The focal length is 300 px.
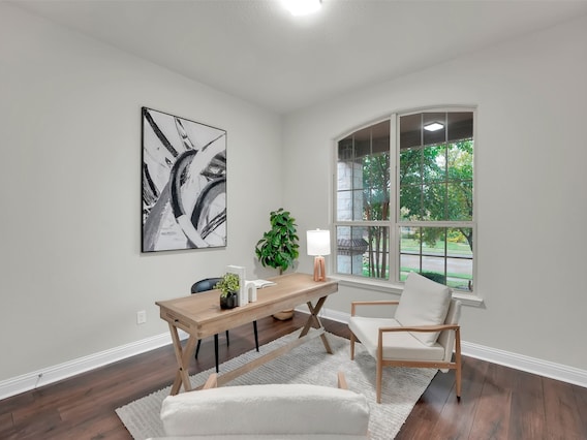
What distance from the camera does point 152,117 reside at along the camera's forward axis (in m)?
3.19

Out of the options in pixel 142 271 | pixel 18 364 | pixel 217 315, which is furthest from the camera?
pixel 142 271

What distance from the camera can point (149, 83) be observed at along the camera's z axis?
3.18 metres

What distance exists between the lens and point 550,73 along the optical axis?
2.48m

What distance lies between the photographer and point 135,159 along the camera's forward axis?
3.09 metres

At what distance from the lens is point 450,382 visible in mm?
2382

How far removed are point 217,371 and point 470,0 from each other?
3.60m

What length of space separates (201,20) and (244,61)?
0.68m

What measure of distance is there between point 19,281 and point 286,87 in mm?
3230

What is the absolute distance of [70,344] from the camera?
8.81 feet

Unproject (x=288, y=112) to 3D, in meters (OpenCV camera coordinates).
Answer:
(-0.06, -1.65, 4.56)

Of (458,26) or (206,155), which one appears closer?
(458,26)

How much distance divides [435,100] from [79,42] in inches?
135

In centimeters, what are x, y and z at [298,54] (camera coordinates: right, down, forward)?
(5, -165, 298)

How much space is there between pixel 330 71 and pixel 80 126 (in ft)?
8.22

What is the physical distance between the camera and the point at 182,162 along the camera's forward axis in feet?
11.2

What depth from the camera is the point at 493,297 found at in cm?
278

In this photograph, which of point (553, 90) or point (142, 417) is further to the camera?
point (553, 90)

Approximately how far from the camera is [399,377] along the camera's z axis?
246 centimetres

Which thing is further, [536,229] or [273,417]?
[536,229]

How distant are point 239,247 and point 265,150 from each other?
4.82 ft

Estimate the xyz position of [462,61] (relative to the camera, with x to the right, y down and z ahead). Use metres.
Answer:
(1.72, -1.61, 2.95)

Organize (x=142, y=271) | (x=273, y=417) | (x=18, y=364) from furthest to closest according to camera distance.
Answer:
(x=142, y=271) > (x=18, y=364) > (x=273, y=417)
